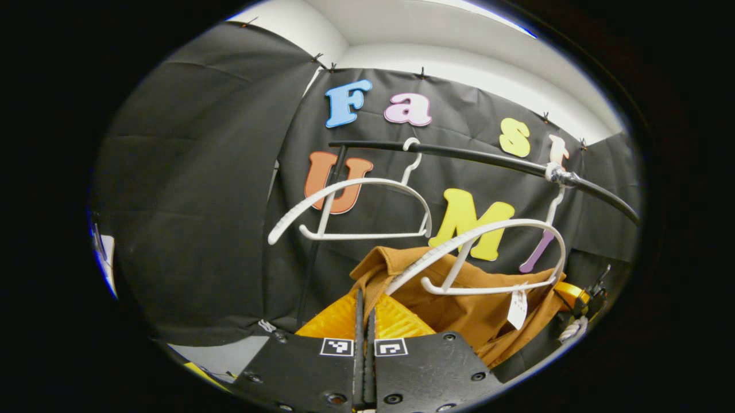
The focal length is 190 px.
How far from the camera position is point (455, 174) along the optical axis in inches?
26.12

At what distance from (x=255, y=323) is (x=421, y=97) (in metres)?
1.684

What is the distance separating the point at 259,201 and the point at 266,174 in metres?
0.138

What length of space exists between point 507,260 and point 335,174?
0.769 meters

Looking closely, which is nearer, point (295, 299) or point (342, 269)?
point (342, 269)

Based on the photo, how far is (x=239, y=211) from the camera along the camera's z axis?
63.3 centimetres

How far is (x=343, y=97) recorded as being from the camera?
72.3 centimetres

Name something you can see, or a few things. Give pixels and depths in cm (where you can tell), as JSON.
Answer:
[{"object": "brown garment", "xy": [459, 310]}, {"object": "small white tag", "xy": [518, 308]}, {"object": "white hanger", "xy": [488, 258]}, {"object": "dark rail", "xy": [488, 158], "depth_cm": 18.7}]

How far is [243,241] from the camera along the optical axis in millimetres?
674

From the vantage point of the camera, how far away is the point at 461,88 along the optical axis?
638mm

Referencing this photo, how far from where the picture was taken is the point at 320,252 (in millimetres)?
737

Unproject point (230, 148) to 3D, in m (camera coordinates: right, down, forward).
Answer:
(-0.540, -0.270, 0.518)

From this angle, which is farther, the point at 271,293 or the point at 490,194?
the point at 271,293

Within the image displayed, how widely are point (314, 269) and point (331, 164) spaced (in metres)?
0.519

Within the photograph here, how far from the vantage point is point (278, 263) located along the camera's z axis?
80.0 centimetres

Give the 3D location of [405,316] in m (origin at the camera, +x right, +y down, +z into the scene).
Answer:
(0.021, 0.073, 0.093)

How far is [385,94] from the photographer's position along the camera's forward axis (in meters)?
0.706
